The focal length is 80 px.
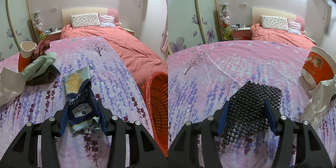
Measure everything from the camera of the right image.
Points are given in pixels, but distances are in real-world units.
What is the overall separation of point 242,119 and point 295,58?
0.247 metres

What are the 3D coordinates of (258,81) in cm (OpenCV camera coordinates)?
(1.3, -0.4, 16.1)

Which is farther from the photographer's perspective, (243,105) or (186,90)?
(186,90)

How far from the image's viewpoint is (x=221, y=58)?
215mm

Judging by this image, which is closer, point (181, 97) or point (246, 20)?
point (181, 97)

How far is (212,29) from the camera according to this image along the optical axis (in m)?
1.249

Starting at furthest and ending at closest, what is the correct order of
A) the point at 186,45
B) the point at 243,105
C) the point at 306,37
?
the point at 306,37
the point at 186,45
the point at 243,105

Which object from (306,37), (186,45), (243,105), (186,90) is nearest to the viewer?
(243,105)

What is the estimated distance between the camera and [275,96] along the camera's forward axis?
132 millimetres

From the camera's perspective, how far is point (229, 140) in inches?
3.29

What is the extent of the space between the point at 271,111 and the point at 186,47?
115.7cm

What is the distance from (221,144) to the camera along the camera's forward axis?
0.084 meters

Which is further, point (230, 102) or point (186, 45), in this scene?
point (186, 45)

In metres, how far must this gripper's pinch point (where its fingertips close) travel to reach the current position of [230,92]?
0.040

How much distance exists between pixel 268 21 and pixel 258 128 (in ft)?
6.289

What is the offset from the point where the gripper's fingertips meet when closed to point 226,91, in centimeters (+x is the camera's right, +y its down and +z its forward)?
(-4.0, -2.1, 1.4)

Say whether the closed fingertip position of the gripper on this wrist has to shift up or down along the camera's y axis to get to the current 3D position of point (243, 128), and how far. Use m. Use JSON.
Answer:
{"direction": "down", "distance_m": 0.025}

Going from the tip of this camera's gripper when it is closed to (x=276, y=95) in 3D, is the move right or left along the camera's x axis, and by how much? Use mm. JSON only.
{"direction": "right", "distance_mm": 50}

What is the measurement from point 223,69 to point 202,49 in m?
0.195

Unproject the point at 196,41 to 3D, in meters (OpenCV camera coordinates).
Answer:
(-0.844, -0.663, 0.883)

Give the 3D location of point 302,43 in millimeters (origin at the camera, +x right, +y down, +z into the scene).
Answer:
(924, -728, 1084)

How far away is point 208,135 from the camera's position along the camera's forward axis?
0.159 ft

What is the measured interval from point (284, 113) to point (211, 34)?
1805 millimetres

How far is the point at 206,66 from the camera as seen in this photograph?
0.193m

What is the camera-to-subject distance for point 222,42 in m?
0.299

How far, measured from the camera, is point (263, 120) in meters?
0.106

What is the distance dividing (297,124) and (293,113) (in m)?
0.057
